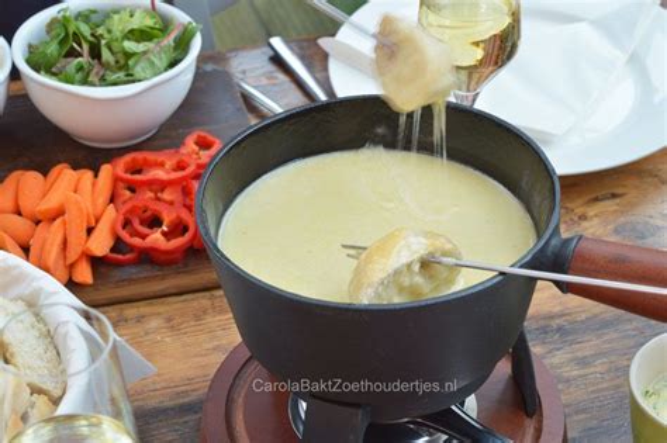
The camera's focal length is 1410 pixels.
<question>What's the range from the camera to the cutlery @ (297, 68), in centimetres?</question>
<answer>111.4</answer>
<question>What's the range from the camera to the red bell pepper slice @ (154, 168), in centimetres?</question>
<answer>100.3</answer>
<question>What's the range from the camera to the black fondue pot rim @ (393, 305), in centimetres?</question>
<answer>68.6</answer>
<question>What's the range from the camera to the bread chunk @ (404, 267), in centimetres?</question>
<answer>72.6</answer>
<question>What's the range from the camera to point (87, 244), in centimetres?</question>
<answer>93.1</answer>
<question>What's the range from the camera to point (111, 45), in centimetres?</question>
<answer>107.6</answer>
